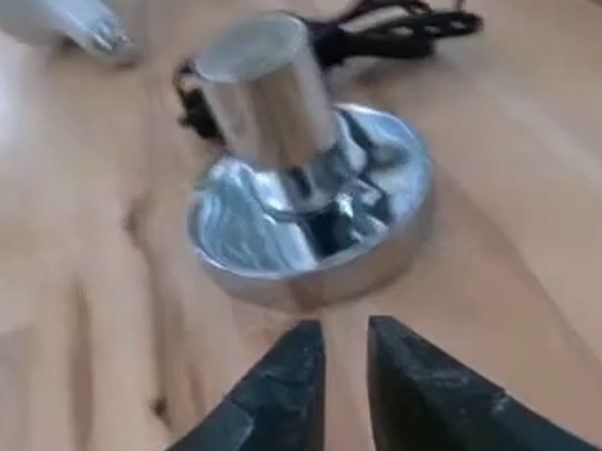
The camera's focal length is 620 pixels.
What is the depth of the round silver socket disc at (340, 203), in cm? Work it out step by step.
Physical size ~ 9.1 cm
Edge pixels: (204, 261), (430, 165)
Size in pixels = sqrt((430 - 204)**2 + (261 - 165)**2) = 246 px
Distance from the camera = focal length * physical size / size in pixels = 620 * 9.1 / 246 = 22.9 cm
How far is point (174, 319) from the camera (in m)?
0.24
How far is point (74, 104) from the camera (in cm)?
39.9
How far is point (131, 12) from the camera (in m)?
0.48
